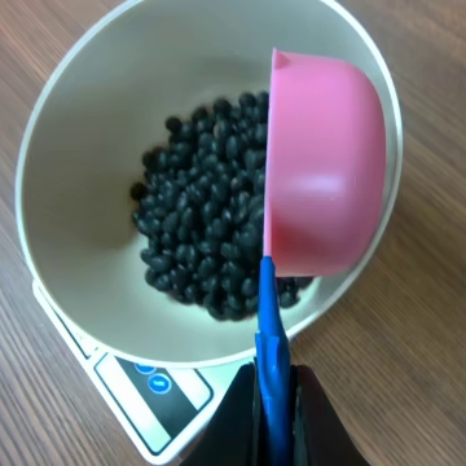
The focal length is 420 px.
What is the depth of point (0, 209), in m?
0.325
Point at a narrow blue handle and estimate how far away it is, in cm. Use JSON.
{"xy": [272, 341], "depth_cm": 8.0}
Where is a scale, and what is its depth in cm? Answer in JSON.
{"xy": [162, 400], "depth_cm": 23.8}
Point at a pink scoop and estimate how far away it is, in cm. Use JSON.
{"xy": [326, 127], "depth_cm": 12.2}
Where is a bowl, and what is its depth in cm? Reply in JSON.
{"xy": [171, 53], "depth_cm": 21.4}
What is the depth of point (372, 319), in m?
0.235
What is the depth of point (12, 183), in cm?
32.7
